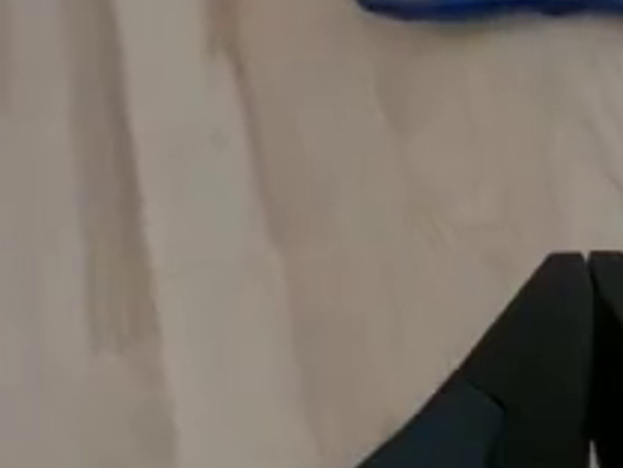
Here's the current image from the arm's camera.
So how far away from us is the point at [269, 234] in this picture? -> 33.4 cm
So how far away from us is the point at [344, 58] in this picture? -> 33.5 cm
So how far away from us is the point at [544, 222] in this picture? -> 29.7 cm
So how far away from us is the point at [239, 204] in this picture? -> 34.1 cm
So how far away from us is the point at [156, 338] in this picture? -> 34.4 cm
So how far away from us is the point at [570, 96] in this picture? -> 30.0 cm
